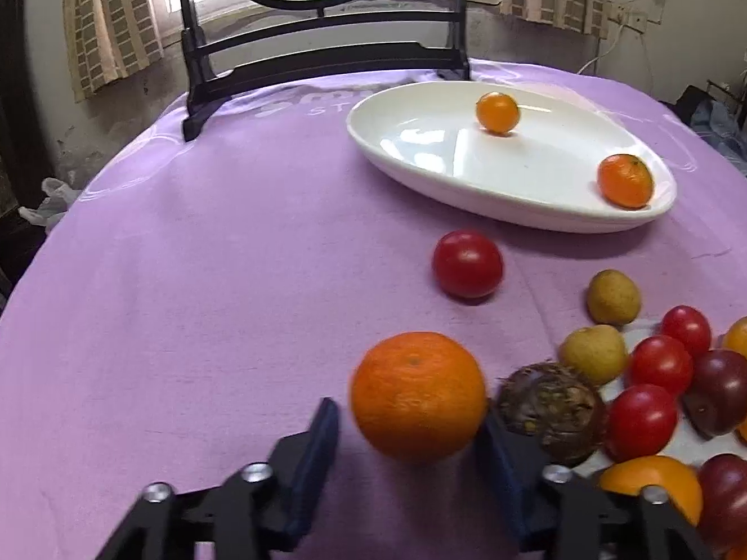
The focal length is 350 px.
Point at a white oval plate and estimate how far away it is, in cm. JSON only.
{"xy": [410, 138], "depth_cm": 24.9}
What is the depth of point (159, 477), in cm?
10.2
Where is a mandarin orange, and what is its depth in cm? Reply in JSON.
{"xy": [419, 394], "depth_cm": 9.2}
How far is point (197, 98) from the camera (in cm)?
31.0
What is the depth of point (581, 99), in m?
0.349
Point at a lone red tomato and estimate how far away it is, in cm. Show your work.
Position in the image: (466, 265)
Opposite edges: (431, 267), (504, 267)
Apparent span = 504 - 431 = 73 px
Physical span: about 3.2 cm
Depth = focal length * physical span / apparent span = 350 * 3.2 / 73 = 15.3 cm
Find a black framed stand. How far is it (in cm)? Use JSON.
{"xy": [321, 63], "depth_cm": 33.9}
